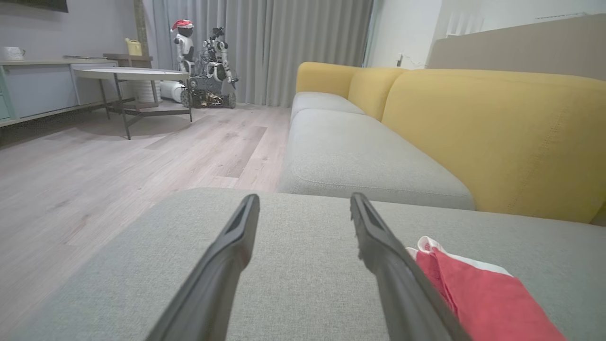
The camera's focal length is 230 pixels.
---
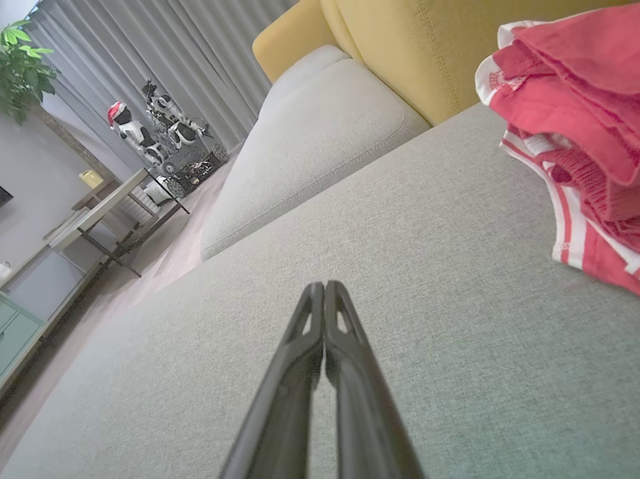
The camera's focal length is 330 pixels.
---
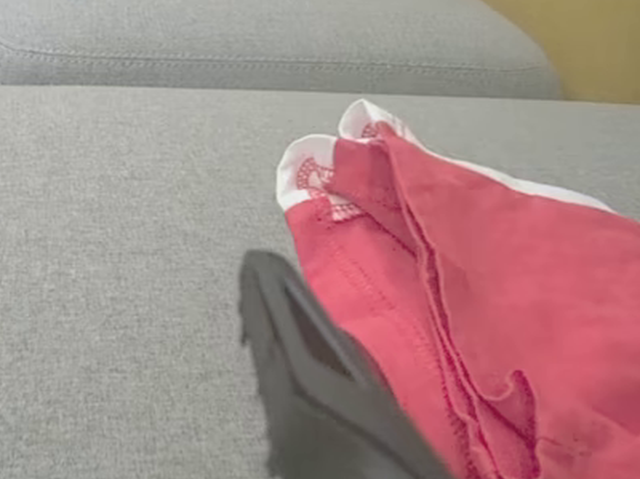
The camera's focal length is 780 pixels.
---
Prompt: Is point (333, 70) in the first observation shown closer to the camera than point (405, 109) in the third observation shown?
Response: Nope.

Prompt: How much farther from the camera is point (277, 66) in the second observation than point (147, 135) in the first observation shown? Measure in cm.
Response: 94 cm.

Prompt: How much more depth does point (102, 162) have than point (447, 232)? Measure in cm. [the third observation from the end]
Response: 91 cm.

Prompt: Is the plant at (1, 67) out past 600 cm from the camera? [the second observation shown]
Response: Nope.

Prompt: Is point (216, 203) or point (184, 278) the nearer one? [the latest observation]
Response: Point (184, 278).

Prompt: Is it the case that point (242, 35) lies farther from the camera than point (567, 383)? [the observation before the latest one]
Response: Yep.

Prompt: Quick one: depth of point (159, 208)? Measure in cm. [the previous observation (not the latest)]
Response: 350 cm.

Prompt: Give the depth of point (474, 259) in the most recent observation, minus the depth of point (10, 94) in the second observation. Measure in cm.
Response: -246 cm.

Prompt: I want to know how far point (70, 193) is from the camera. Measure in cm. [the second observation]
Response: 297 cm.

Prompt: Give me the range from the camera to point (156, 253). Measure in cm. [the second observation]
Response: 232 cm.

